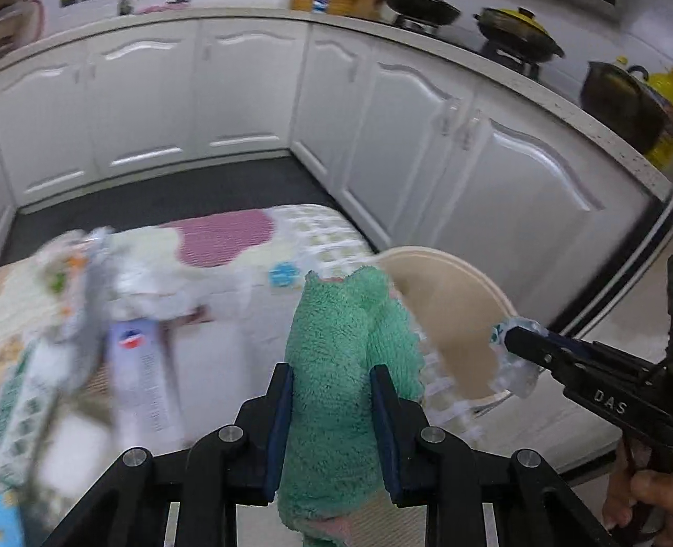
Estimate the distance from the camera to the spot at 306,242. Answer in a sentence.
The spot at 306,242 sits about 34.7 centimetres away.

Estimate the distance from the camera to the spot at 387,120. Answer in a sentence.
The spot at 387,120 sits about 89.6 centimetres away.

Estimate the distance from the camera to the spot at 306,211. Answer in a sentence.
The spot at 306,211 sits about 38.9 centimetres away.

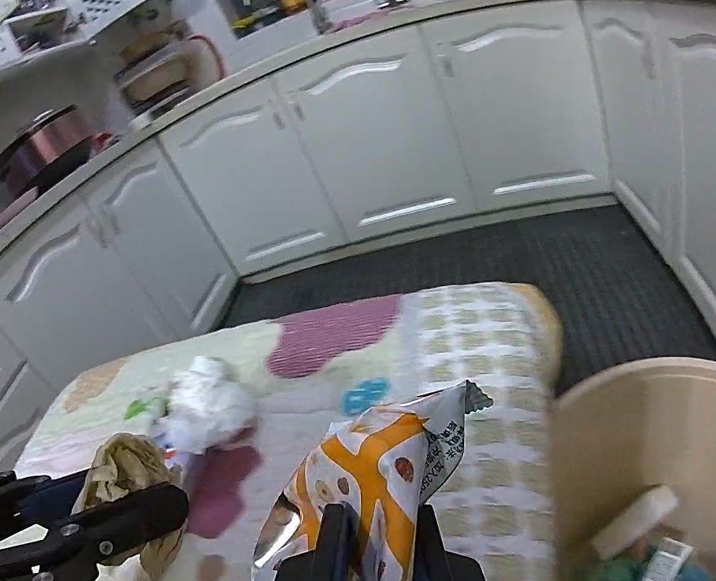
Estimate the distance from the camera to the spot at 363,96. Answer in a sentence.
The spot at 363,96 sits about 128.5 centimetres away.

Estimate the distance from the camera to the spot at 627,227. Answer in a sentence.
The spot at 627,227 sits about 121.2 centimetres away.

Estimate the distance from the camera to the spot at 233,568. Answer in a sentence.
The spot at 233,568 sits about 21.5 centimetres away.

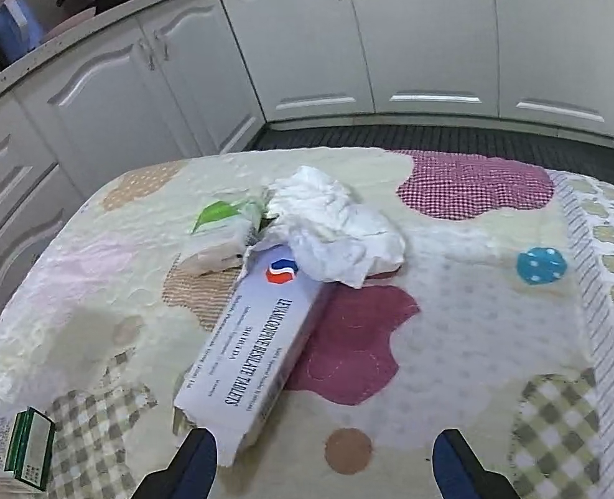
Estimate the distance from the camera to the spot at 356,460. Answer in a sentence.
The spot at 356,460 sits about 14.4 centimetres away.

Estimate the distance from the camera to the spot at 269,30. Answer in a sentence.
The spot at 269,30 sits about 125.4 centimetres away.

Estimate the distance from the camera to the spot at 71,101. Answer in a sentence.
The spot at 71,101 sits about 72.2 centimetres away.

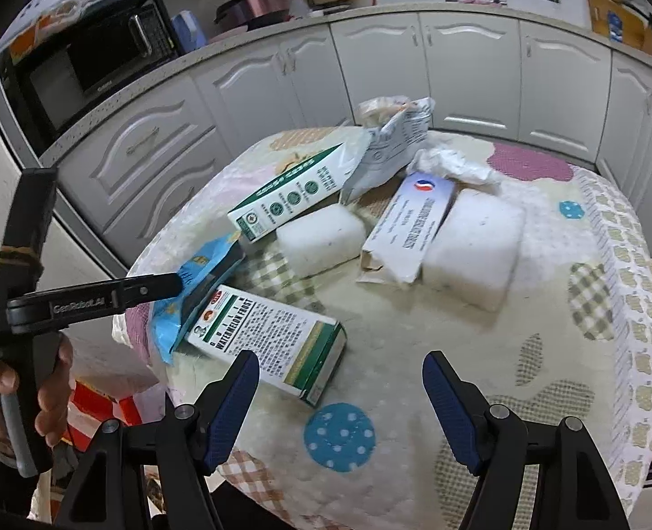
Estimate the distance from the camera to the spot at 193,113. Answer in a sentence.
The spot at 193,113 sits about 65.3 centimetres away.

Estimate the distance from the camera to the spot at 528,375. Answer in a sentence.
The spot at 528,375 sits about 12.3 centimetres away.

Estimate the distance from the camera to the spot at 495,225. Answer in a sentence.
The spot at 495,225 sits about 16.6 centimetres away.

